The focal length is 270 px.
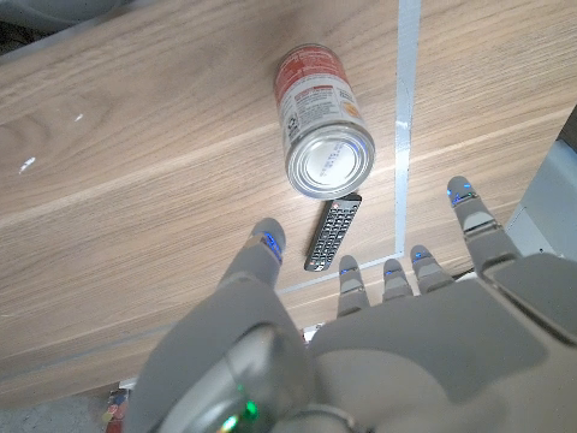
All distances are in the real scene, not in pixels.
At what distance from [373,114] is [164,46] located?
19.3 centimetres

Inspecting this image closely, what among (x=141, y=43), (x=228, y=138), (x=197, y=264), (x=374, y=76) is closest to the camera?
(x=141, y=43)

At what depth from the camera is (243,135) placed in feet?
0.941

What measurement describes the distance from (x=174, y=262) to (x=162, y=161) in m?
0.191

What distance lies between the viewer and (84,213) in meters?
0.347

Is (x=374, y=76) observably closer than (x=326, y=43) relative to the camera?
No

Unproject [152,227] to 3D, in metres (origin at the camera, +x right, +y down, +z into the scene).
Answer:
(-0.176, 0.015, 0.378)

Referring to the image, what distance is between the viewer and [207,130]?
28.0cm

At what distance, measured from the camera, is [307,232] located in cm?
42.5

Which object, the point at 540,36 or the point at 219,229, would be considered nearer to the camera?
the point at 540,36

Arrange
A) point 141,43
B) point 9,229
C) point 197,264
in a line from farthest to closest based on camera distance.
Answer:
point 197,264 > point 9,229 > point 141,43

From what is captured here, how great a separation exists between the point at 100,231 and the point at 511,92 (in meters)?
0.515

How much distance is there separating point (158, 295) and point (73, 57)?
38.7 centimetres

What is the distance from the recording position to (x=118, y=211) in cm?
35.0

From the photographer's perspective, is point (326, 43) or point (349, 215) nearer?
point (326, 43)

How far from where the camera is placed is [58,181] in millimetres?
310

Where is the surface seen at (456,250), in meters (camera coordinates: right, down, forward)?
(0.368, 0.069, 0.537)

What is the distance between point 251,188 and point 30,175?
21.1cm

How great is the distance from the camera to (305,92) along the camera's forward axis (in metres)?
0.193

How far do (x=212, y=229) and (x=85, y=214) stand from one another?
13.8 centimetres

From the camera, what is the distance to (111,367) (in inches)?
31.16

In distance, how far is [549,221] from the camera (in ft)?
4.322

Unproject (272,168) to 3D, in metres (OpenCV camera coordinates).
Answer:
(-0.017, -0.051, 0.322)
